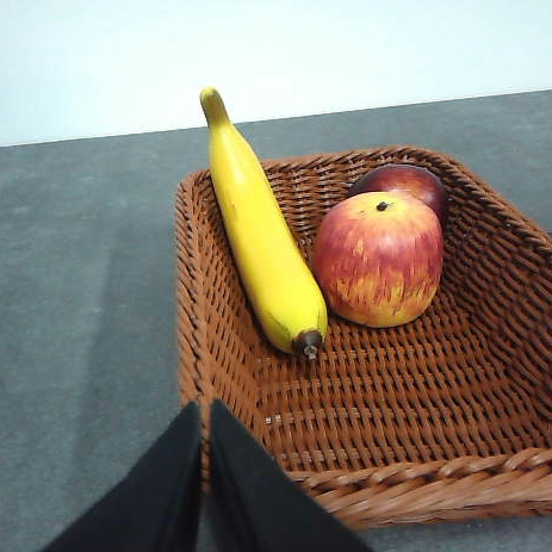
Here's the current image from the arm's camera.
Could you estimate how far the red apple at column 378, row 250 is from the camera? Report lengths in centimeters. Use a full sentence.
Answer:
The estimated depth of the red apple at column 378, row 250 from the camera is 28.0 cm.
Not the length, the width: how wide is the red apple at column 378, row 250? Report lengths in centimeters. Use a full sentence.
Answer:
The physical width of the red apple at column 378, row 250 comes out to 6.6 cm.
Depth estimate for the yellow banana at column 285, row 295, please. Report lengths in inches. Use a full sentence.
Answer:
The depth of the yellow banana at column 285, row 295 is 11.0 in.
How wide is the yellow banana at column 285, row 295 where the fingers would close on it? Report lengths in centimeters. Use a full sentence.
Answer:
A grasp on the yellow banana at column 285, row 295 requires a jaw opening of about 3.7 cm.
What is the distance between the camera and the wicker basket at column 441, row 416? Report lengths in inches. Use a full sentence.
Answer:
The wicker basket at column 441, row 416 sits 10.1 in from the camera.
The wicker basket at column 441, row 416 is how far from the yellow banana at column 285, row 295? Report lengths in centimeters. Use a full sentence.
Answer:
distance from the yellow banana at column 285, row 295 to the wicker basket at column 441, row 416 is roughly 9.3 cm
